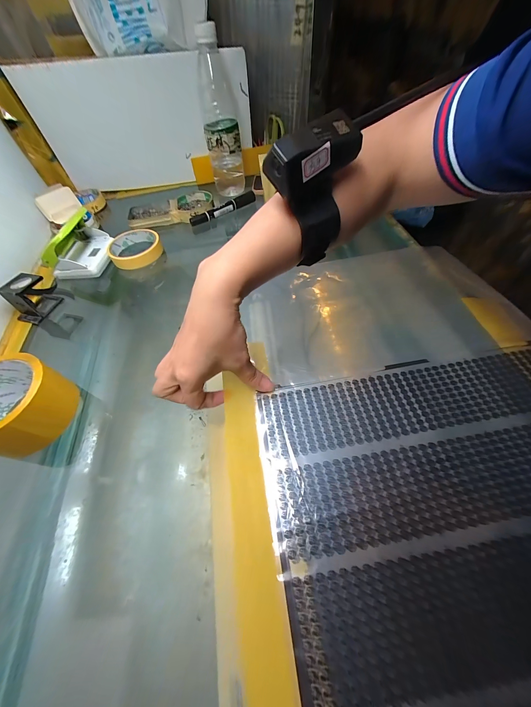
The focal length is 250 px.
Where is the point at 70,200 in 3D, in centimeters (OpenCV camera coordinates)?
(-39.9, -31.1, 51.1)

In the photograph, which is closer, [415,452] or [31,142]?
[415,452]

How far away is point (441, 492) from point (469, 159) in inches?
10.03

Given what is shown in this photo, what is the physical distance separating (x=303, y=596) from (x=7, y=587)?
0.382 meters

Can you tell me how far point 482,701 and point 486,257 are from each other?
4.757 ft

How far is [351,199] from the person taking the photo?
8.30 inches

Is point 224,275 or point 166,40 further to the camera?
point 166,40

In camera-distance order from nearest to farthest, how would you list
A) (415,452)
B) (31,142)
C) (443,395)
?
(415,452) → (443,395) → (31,142)

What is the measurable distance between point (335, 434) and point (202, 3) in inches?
28.61

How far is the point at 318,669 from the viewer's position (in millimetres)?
162

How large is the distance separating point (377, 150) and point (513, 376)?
26.2 cm

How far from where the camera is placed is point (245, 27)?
1.703 feet

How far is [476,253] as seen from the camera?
1131 mm

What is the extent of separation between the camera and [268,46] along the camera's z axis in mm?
543

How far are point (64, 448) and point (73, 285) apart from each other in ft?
0.929

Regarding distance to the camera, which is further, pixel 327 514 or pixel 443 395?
pixel 443 395

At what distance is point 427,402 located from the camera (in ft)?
0.840

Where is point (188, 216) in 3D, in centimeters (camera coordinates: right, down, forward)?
(-15.3, -26.8, 49.3)

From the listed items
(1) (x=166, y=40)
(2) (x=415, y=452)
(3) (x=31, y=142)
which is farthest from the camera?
(3) (x=31, y=142)

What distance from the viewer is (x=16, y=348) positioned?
35.7 cm

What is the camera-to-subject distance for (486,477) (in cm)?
21.5

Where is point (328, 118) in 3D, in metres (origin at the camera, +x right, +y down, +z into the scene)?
(0.043, -0.160, 0.172)

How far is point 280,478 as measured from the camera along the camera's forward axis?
0.226 m
